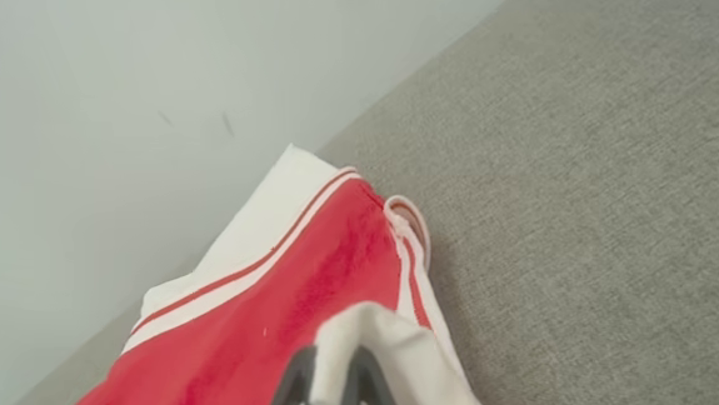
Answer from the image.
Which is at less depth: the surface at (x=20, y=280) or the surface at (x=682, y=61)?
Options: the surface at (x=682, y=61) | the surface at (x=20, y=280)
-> the surface at (x=682, y=61)
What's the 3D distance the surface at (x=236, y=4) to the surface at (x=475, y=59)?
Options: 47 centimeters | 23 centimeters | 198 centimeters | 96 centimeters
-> 23 centimeters
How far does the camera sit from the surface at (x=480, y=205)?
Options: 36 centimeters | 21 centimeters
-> 21 centimeters
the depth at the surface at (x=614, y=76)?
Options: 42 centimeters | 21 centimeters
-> 21 centimeters
